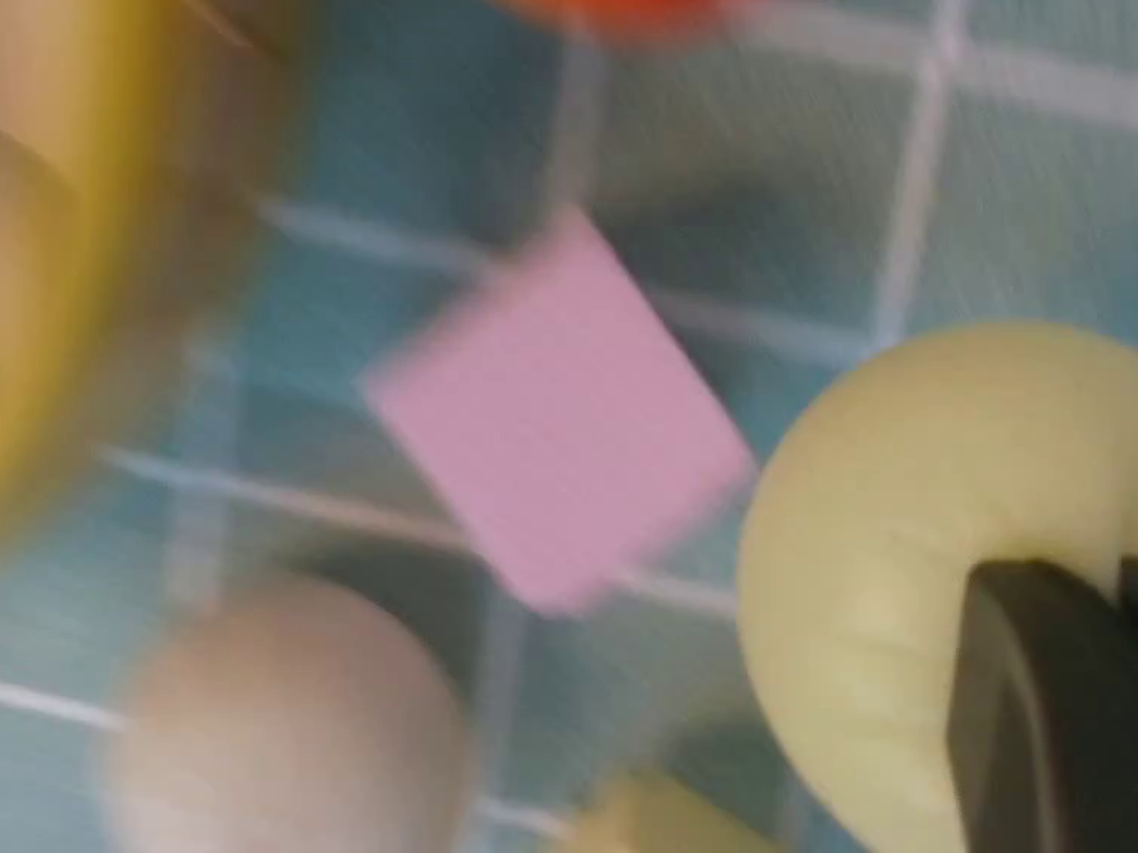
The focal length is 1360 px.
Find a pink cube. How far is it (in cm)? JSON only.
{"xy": [544, 403], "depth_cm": 17.2}
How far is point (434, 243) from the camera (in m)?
0.203
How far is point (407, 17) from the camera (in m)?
0.196
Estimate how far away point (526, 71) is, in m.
0.197
